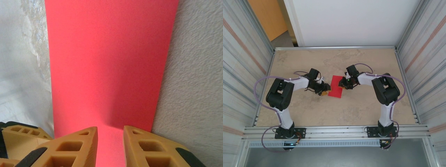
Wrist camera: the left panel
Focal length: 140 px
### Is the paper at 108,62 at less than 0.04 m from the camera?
no

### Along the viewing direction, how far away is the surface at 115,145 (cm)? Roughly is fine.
roughly 10 cm

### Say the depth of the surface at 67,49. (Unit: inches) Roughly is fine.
roughly 4 in

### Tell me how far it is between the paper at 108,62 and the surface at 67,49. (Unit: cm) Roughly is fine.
roughly 4 cm

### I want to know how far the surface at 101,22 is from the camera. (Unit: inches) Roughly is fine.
roughly 3 in

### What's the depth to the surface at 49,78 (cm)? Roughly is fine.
roughly 14 cm

